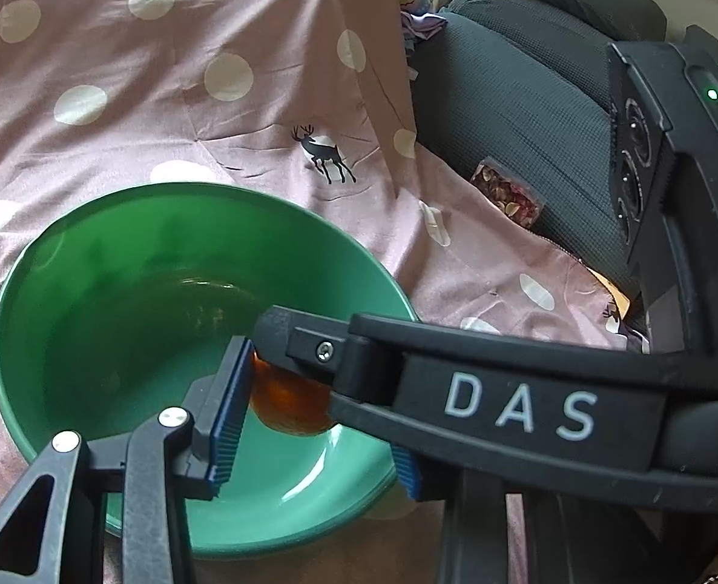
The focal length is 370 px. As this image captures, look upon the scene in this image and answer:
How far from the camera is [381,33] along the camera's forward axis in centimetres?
48.4

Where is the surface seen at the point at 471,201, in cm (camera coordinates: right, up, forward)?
(17.6, 13.6, 54.6)

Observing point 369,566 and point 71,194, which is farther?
point 71,194

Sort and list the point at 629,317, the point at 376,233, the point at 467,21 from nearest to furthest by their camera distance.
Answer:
the point at 376,233 → the point at 629,317 → the point at 467,21

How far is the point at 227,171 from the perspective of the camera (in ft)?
1.170

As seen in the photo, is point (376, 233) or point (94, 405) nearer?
point (94, 405)

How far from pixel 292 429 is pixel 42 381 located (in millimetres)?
130

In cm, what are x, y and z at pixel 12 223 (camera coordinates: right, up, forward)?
(-26.7, 4.5, 19.1)

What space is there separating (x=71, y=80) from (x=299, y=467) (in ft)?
1.548

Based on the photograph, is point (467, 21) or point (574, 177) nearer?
point (574, 177)

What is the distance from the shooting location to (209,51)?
385 millimetres

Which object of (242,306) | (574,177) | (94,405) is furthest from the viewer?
(574,177)

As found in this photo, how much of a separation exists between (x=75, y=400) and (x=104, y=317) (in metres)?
0.059

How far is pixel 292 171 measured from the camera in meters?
0.415

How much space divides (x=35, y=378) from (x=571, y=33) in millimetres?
1013

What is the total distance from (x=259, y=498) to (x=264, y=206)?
173 millimetres

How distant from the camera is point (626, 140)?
3.52 inches

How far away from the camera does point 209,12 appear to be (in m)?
0.382

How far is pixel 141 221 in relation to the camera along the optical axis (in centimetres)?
19.4

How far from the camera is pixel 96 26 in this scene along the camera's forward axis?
11.66 inches

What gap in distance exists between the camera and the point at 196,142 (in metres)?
0.375

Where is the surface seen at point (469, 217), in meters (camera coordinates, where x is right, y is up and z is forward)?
(0.172, 0.112, 0.550)

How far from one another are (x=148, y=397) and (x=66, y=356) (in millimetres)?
53
